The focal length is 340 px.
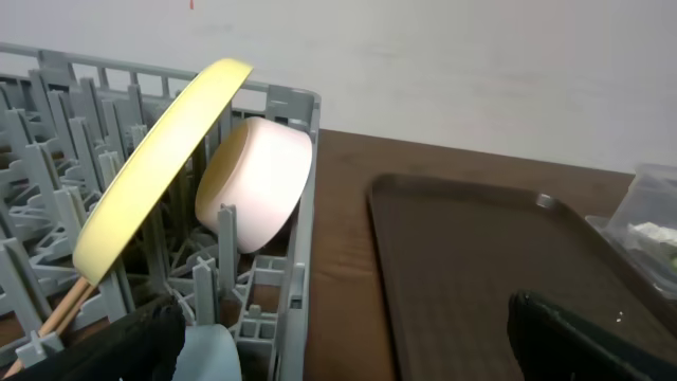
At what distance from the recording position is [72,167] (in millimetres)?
367

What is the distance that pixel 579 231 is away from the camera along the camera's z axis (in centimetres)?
45.0

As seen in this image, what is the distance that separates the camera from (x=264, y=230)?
26.4 centimetres

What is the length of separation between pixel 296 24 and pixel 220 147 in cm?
30.6

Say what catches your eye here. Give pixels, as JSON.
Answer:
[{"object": "light blue bowl", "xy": [207, 355]}]

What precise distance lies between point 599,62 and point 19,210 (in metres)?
0.792

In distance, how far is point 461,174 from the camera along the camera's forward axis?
552 mm

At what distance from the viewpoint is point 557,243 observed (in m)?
0.423

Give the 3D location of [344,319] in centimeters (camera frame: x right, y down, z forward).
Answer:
(0.3, 10.7, 28.9)

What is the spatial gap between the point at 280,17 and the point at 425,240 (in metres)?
0.387

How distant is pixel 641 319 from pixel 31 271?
50.8cm

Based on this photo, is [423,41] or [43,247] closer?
[43,247]

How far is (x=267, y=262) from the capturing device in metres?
0.313

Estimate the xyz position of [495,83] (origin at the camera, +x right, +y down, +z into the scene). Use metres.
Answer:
(0.258, -0.181, 0.570)

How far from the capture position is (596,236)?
43.3cm

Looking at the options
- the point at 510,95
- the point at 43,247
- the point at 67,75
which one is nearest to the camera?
the point at 43,247

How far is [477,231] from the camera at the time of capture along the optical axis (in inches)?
16.54

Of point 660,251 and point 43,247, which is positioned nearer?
point 43,247
